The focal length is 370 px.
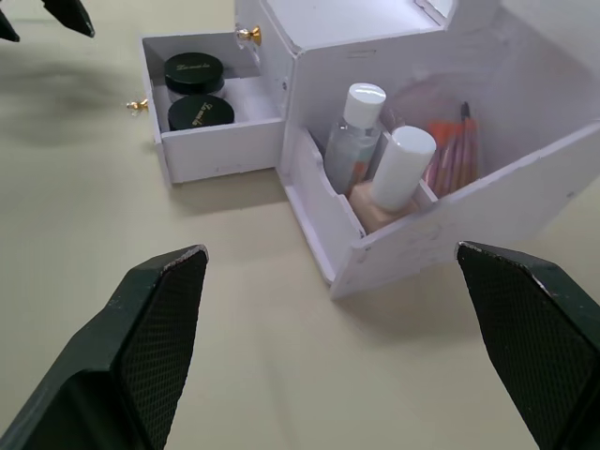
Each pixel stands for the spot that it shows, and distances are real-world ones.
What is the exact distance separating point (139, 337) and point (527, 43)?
1.080ft

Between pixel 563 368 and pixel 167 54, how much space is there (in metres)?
0.369

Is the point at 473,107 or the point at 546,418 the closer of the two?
the point at 546,418

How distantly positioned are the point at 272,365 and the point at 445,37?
249 millimetres

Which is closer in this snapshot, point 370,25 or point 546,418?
point 546,418

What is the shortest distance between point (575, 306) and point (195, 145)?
251 mm

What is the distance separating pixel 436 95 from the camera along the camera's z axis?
0.968 feet

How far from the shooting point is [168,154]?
0.879 feet

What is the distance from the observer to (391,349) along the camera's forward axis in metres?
0.244

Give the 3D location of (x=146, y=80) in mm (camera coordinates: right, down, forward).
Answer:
(-124, -113, 292)

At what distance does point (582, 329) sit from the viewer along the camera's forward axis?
0.060m

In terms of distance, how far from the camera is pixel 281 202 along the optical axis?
30.7cm

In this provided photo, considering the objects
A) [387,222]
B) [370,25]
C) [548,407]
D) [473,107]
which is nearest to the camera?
[548,407]

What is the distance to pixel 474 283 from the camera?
0.095m

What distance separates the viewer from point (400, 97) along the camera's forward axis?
28.4 centimetres

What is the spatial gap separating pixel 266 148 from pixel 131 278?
0.774 ft

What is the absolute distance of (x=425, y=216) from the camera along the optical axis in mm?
206

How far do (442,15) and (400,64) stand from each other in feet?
0.201

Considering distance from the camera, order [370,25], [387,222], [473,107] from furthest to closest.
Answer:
[473,107]
[370,25]
[387,222]

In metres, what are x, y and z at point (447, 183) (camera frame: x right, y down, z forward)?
(0.118, -0.031, 0.297)

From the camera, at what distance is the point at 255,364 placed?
22.6cm

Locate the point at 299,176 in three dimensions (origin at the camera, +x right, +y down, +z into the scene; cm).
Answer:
(-0.2, -3.5, 28.5)
